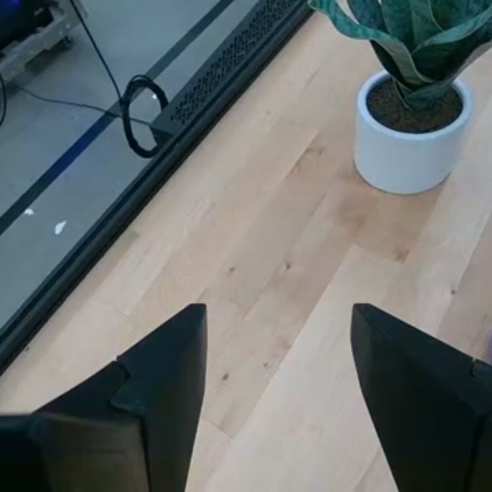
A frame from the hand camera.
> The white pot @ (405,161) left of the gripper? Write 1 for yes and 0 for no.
0
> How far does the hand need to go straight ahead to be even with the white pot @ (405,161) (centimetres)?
Roughly 28.8 centimetres.
